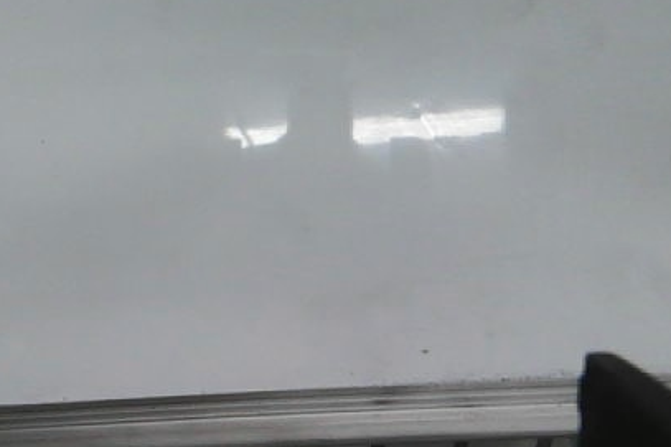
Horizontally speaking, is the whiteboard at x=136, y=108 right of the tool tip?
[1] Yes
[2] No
[2] No

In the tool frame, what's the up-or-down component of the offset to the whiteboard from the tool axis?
up 5 millimetres

